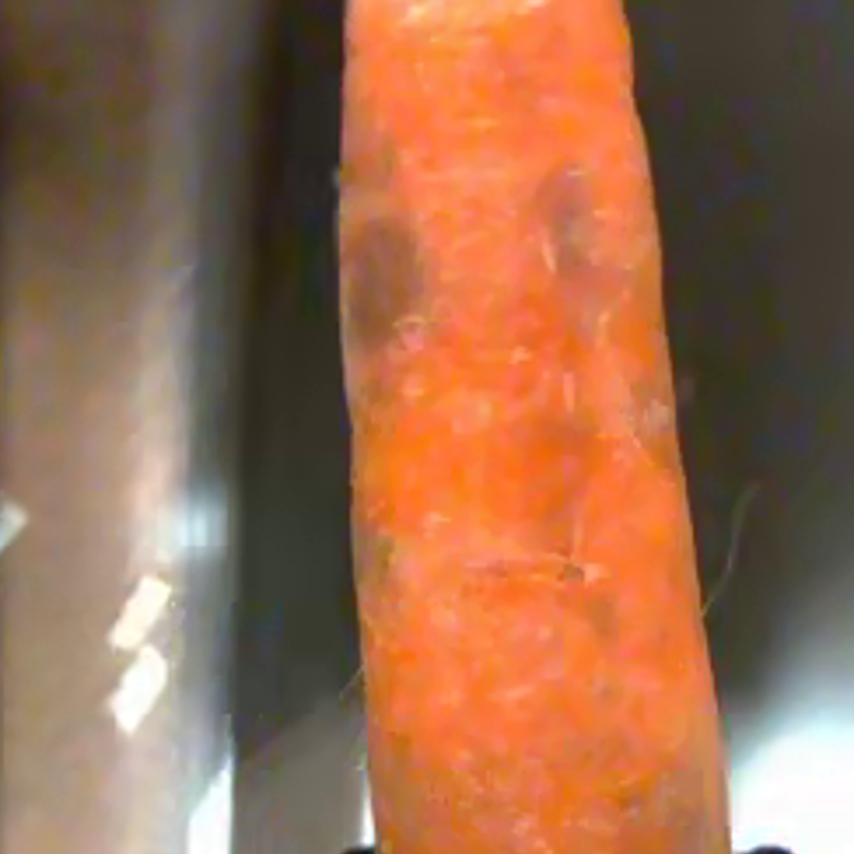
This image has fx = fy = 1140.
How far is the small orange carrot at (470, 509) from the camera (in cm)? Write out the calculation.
Real size ~ 2.3 cm
Edge pixels: (351, 517), (686, 495)
Size in the image = sqrt((686 - 351)**2 + (517 - 495)**2) = 336 px
Depth = focal length * real size / size in the image = 1140 * 2.3 / 336 = 7.8 cm
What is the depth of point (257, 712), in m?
0.11
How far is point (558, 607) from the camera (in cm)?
7.4
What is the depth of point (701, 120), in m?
0.09
